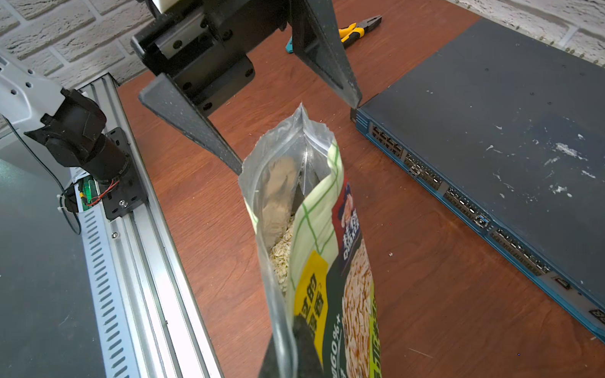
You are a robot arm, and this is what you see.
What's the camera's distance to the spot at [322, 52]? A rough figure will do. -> Somewhere near 7 inches.
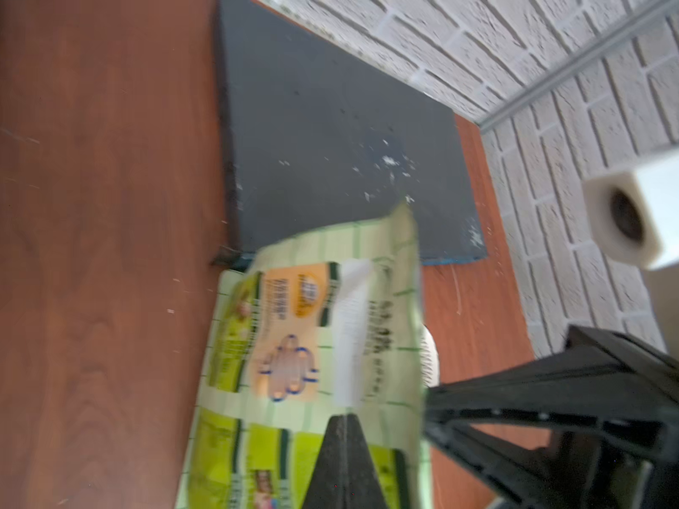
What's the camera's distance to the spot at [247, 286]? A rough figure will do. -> Somewhere near 8 inches.
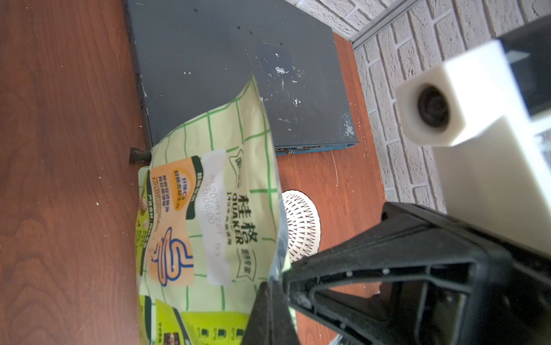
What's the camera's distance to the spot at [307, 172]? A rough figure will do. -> Somewhere near 16 inches.
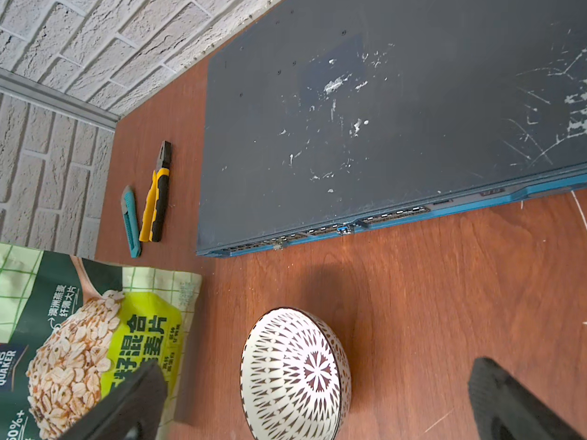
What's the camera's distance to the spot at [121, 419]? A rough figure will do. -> Somewhere near 3 inches.
